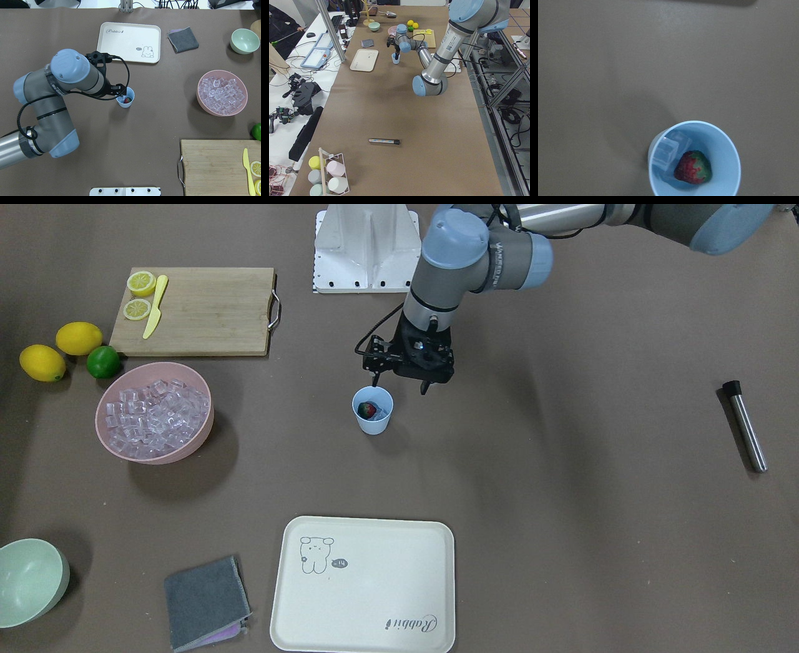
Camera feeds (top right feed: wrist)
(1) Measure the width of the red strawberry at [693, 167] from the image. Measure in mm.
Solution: ~35 mm
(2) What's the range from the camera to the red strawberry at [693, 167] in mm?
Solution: ~224 mm
